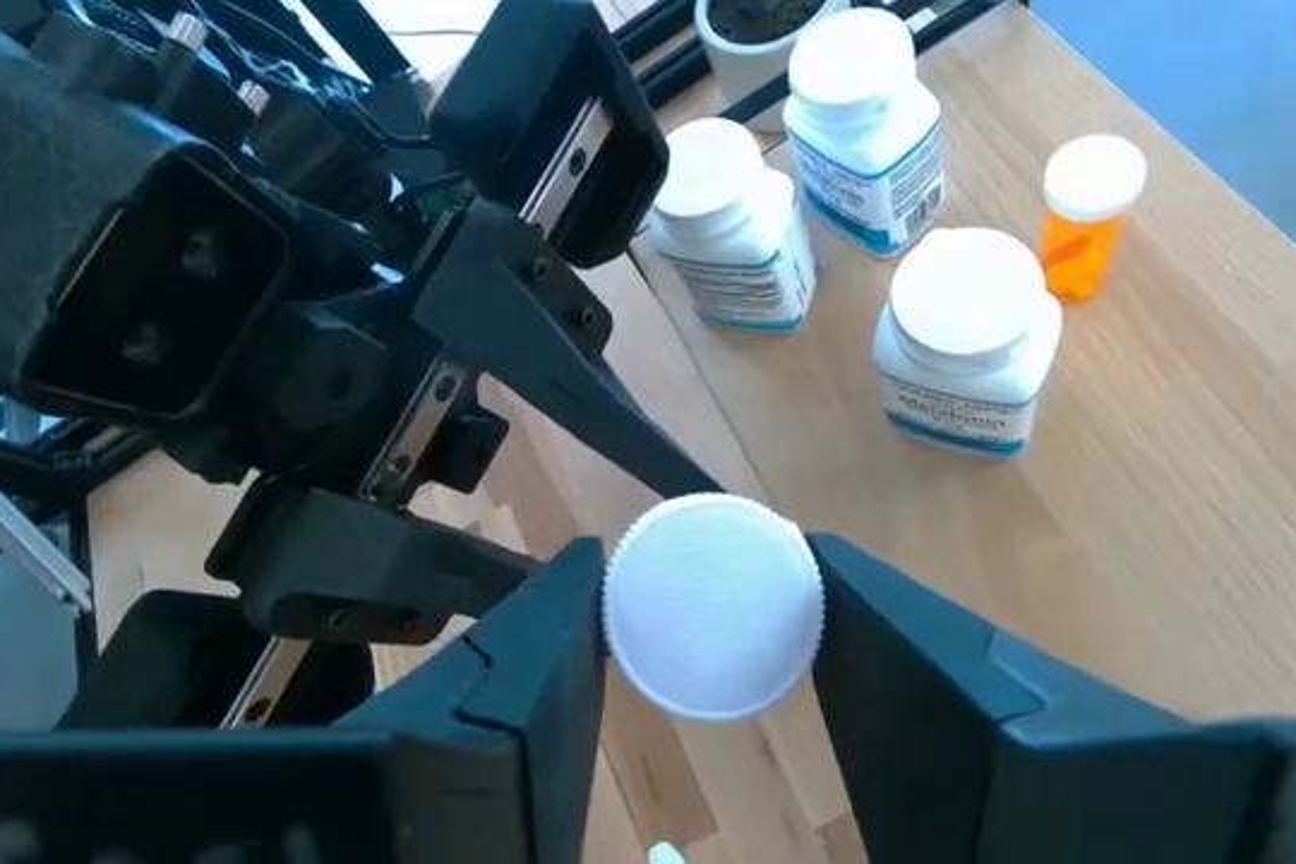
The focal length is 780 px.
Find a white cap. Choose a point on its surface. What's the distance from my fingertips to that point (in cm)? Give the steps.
Where the fingertips would meet: pixel (717, 565), depth ~ 10.9 cm
White cap: pixel (1095, 171), depth ~ 23.0 cm
Forward = object depth - fingertip depth = 23.0 - 10.9 = 12.1 cm
Right of the fingertips ~ 12.5 cm
Down from the fingertips ~ -9.7 cm
Total distance = sqrt(forward**2 + right**2 + down**2) = sqrt(12.1**2 + 12.5**2 + (-9.7)**2) = 19.9 cm
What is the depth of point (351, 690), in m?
0.179
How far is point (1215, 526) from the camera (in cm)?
24.2
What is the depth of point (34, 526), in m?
0.607
